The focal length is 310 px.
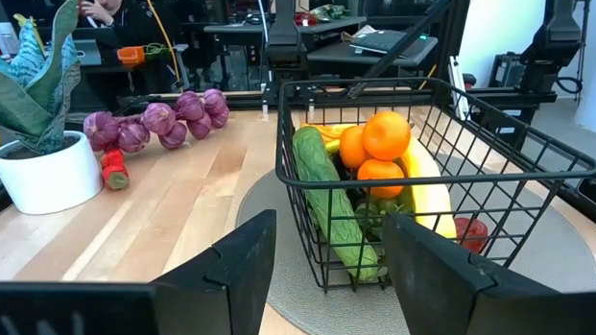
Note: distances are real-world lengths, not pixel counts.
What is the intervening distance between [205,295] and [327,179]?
25.1 cm

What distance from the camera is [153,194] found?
419mm

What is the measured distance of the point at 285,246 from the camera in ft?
1.06

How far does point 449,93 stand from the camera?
68.5 cm

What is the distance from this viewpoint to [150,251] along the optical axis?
32.1 centimetres

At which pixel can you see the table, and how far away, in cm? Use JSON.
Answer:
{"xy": [209, 173], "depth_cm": 46.6}

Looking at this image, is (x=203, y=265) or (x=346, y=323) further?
(x=346, y=323)

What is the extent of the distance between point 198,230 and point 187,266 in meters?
0.30

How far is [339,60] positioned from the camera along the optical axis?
0.95 m

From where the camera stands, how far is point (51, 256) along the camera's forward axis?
1.049ft

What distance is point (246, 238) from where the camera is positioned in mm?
80

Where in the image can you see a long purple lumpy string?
(157, 120)

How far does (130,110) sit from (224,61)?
2.70 metres

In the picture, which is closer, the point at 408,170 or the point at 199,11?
the point at 408,170

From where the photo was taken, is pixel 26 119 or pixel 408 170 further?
pixel 26 119

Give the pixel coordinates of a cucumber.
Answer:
(341, 223)

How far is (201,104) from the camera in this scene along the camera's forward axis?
21.27 inches

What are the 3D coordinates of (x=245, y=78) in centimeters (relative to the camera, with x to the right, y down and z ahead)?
(-55.6, -93.8, 328.8)

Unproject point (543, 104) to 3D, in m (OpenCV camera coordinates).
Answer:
(0.617, -0.159, 0.765)

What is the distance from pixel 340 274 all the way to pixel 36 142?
387 mm
